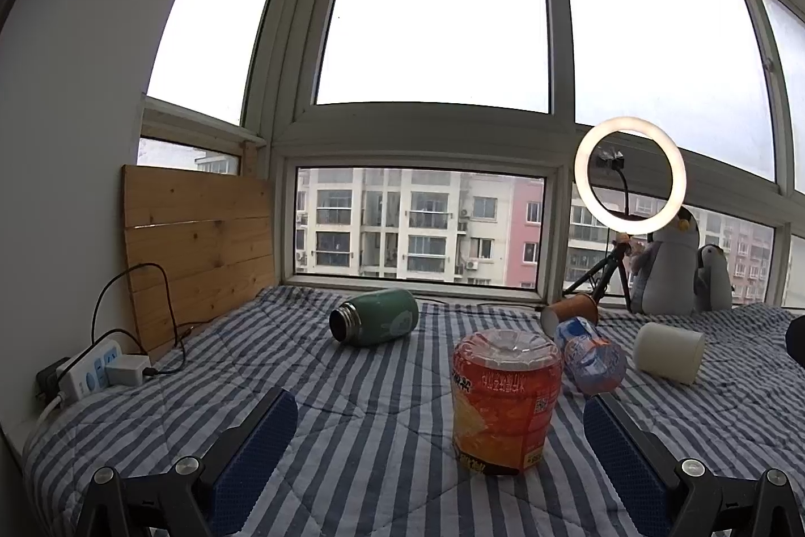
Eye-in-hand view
If the green flask were moved slightly rightward in the frame, would it get farther from the orange-red plastic cup in the image?
(A) yes (B) no
Answer: (B) no
Taking max over x of the image's centre point and the wooden board near (199, 253), which would be picked, the object or the centre?
(A) the object (B) the centre
Answer: (B) the centre
Which way, left or right, should the wooden board near (199, 253) be pushed, as seen from the camera, to bring it to the middle of the picture?
(A) right (B) left
Answer: (A) right
Which of the green flask or the orange-red plastic cup has the larger y coordinate if y increases downward in the image?
(A) the orange-red plastic cup (B) the green flask
Answer: (A) the orange-red plastic cup
Which way does the green flask slide in the picture if it's pulled toward the orange-red plastic cup, left or right?
(A) left (B) right
Answer: (B) right
